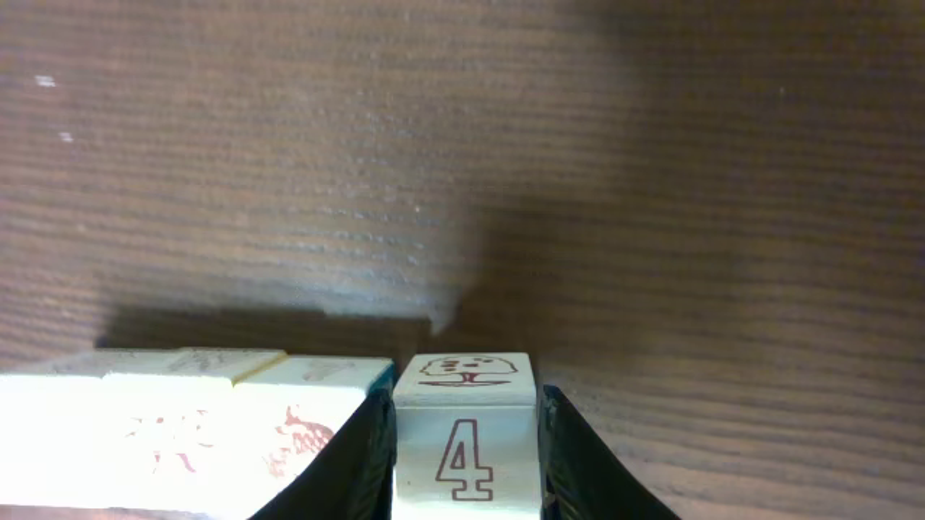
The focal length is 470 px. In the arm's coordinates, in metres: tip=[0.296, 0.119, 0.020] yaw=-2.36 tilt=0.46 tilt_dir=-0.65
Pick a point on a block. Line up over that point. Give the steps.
Block: pixel (467, 462)
Where the gripper would land: (456, 430)
Gap right in the picture: about 0.003 m
Gap up in the picture: about -0.004 m
Picture right, in the arm's axes = (cos(yaw), sin(yaw)) = (cos(-2.36), sin(-2.36)) = (-0.710, -0.704)
Picture up, in the arm's axes = (-sin(yaw), cos(yaw)) = (0.704, -0.710)
Move = gap right * picture right + gap up * picture up = 0.003 * (-0.710, -0.704) + (-0.004) * (0.704, -0.710) = (-0.005, 0.001) m
Goal = tip + move = (0.296, 0.119) + (-0.005, 0.001) = (0.291, 0.120) m
Length of the move = sqrt((-0.005)^2 + 0.001^2) = 0.005 m
Lined up before the move (within 0.02 m)? 0.005 < 0.02, so yes
